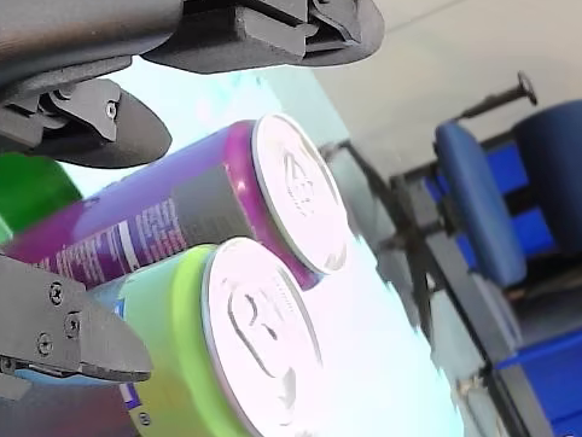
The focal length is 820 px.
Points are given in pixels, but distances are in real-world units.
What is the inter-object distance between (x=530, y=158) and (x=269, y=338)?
2.426 meters

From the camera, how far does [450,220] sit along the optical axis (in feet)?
7.526

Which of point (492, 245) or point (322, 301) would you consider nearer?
point (322, 301)

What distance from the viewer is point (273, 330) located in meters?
0.196

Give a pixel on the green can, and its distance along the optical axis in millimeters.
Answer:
(169, 402), 174 millimeters

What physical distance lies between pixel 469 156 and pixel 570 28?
70.8 centimetres

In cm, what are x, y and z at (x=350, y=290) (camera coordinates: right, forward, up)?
(4.9, 66.9, -5.9)

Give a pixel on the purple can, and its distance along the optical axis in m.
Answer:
(169, 216), 0.241 m

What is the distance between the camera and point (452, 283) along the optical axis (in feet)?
10.314

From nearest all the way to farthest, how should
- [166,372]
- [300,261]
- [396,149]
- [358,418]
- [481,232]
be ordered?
[166,372], [300,261], [358,418], [481,232], [396,149]

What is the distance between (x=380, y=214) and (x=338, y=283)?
7.042 ft

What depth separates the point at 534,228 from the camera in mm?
3070

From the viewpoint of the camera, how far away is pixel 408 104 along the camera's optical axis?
2.777 meters

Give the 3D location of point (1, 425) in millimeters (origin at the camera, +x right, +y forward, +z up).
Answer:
(-76, 197, -54)

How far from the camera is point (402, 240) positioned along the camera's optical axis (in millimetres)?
2449

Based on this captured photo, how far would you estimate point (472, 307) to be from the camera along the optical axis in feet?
10.430

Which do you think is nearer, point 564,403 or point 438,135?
point 438,135

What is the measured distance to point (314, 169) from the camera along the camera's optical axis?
0.267 metres

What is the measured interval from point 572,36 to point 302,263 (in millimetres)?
2581
